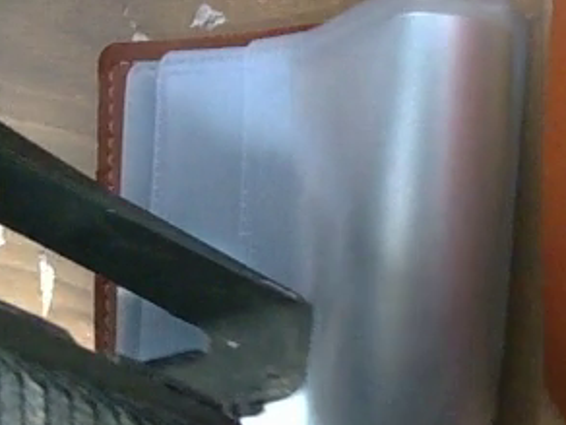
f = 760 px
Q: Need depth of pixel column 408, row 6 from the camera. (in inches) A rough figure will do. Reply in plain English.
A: From where the picture was taken, pixel column 408, row 6 is about 3in away.
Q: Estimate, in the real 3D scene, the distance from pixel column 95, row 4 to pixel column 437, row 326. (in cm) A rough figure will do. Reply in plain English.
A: The real-world distance between pixel column 95, row 4 and pixel column 437, row 326 is approximately 11cm.
